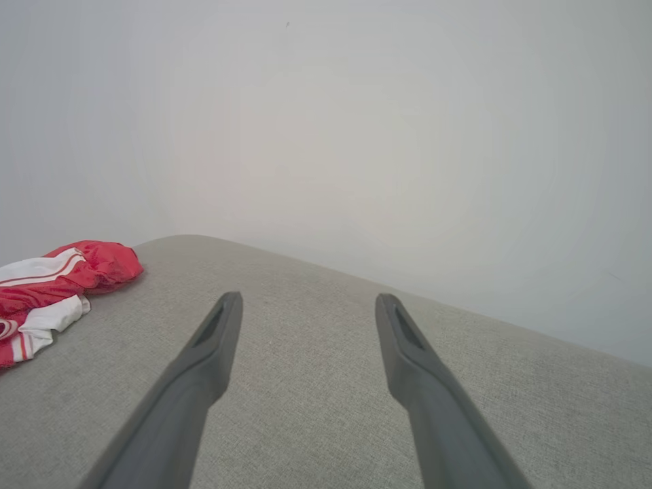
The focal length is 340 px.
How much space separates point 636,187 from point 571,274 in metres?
0.132

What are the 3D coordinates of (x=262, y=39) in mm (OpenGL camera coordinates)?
(-108, 348, -555)

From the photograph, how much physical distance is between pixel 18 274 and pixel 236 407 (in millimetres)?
335

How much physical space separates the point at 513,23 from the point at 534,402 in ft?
1.382

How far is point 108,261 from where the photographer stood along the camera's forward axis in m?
0.402

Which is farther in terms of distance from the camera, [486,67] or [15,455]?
[486,67]

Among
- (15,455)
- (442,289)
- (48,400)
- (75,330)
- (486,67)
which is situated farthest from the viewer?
(442,289)

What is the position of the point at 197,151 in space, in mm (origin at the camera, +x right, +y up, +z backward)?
(-281, 201, -710)

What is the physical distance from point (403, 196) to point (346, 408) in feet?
1.218

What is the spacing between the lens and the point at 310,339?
0.331 m

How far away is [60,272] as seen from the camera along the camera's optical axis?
39.1 cm

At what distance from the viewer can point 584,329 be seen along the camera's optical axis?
1.617 ft

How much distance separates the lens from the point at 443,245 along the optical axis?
1.800ft

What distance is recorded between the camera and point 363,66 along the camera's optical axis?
1.649 ft

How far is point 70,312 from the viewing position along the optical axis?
356mm

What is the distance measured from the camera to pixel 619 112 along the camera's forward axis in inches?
15.54

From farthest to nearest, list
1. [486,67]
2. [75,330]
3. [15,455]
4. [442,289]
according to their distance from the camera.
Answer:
1. [442,289]
2. [486,67]
3. [75,330]
4. [15,455]

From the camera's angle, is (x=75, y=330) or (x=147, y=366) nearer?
(x=147, y=366)

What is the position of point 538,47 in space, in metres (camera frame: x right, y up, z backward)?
(0.255, 0.236, -0.408)

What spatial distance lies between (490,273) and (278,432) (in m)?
0.416

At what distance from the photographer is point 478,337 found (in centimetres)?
35.0

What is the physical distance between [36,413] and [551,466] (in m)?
0.392

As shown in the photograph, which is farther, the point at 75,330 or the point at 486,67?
the point at 486,67
